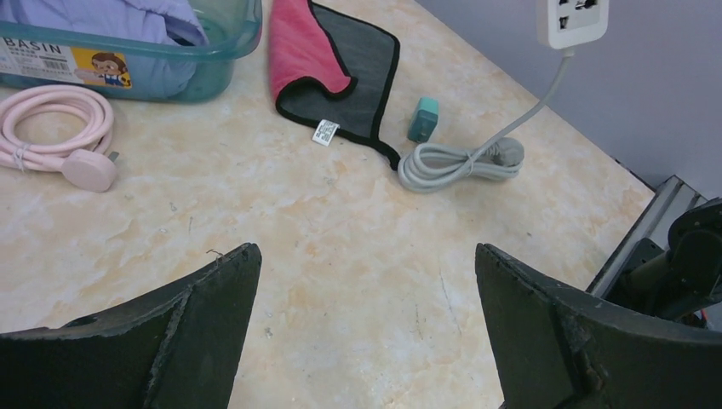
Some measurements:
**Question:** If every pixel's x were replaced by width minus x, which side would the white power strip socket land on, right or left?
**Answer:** left

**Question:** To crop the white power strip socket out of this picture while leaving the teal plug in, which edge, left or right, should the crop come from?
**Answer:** right

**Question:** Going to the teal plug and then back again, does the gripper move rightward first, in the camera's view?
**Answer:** yes

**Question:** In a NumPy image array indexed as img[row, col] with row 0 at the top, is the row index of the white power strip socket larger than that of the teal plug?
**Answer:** no

